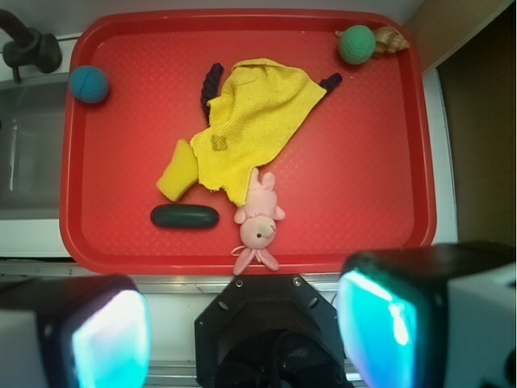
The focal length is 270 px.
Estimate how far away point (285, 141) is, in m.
0.29
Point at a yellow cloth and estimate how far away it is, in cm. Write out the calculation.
Pixel: (254, 121)
Edge pixels: (202, 184), (289, 66)
Size in the image = √((289 - 202)² + (184 - 66)²) = 147 px
Physical size ≈ 15.4 cm
Depth = focal length · physical size / size in the image = 270 · 15.4 / 147 = 28.3 cm
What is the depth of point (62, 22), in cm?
31.1
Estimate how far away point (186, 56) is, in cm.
32.1
